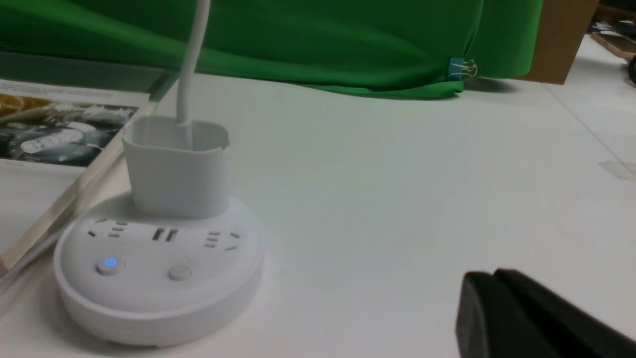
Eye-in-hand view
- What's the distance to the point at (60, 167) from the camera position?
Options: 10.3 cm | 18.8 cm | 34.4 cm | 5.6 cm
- 34.4 cm
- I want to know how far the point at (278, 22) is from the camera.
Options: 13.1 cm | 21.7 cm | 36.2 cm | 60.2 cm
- 60.2 cm
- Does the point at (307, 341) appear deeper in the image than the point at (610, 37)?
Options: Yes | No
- No
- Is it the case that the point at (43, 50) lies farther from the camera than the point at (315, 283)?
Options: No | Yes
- Yes
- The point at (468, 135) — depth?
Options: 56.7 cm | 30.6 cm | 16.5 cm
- 56.7 cm
